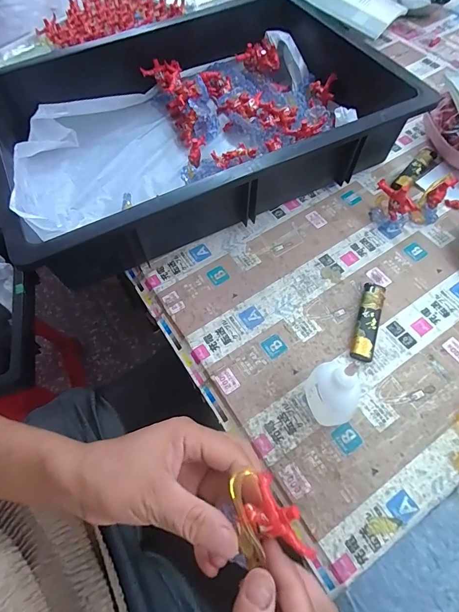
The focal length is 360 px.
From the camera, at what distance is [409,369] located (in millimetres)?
341

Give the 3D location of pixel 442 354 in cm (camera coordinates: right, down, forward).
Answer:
(19.4, 4.3, 34.6)

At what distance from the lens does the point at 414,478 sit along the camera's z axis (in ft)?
0.99

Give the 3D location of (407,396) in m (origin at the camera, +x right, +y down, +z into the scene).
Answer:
(0.154, 0.078, 0.330)

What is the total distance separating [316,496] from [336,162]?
31.8 cm

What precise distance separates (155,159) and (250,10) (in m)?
0.28

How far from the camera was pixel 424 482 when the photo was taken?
300mm

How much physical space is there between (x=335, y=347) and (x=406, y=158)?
281 millimetres

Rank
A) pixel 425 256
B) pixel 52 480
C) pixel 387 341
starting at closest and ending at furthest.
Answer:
pixel 52 480
pixel 387 341
pixel 425 256

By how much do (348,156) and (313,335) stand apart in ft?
0.63

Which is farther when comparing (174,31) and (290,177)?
(174,31)

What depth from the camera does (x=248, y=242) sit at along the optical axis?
40.6 centimetres

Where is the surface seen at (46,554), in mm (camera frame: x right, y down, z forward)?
(-154, 206, 310)

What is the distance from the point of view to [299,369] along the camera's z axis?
0.34 meters

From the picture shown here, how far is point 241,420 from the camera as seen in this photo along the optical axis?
322 mm

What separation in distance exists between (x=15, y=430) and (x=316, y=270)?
0.31 m

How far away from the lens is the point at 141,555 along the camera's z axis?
15.80 inches

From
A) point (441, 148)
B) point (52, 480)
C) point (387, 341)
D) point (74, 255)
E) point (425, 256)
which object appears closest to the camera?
point (52, 480)

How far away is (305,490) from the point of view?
0.976 ft

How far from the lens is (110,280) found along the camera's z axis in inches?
45.24

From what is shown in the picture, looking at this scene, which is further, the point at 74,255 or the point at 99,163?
the point at 99,163

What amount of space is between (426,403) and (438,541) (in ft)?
0.32

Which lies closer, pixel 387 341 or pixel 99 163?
pixel 387 341
